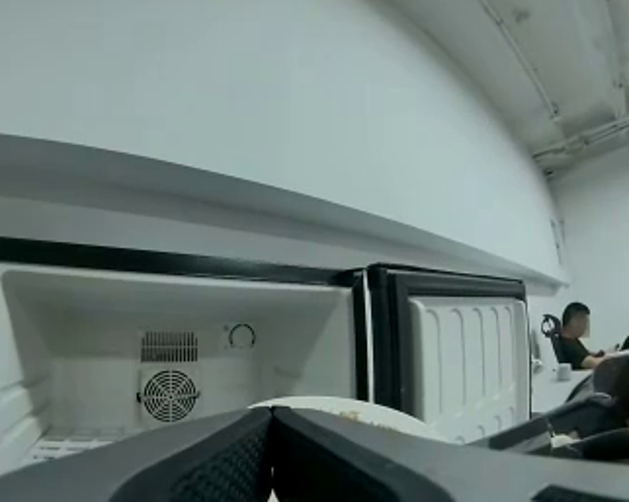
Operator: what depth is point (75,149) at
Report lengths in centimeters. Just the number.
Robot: 39.4
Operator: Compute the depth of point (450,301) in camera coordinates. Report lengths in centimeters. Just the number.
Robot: 39.1
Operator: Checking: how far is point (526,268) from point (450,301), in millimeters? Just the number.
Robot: 1964
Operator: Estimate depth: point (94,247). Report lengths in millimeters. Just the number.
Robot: 209
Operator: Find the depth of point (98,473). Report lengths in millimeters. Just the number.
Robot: 49
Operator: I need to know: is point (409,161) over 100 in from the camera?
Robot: No
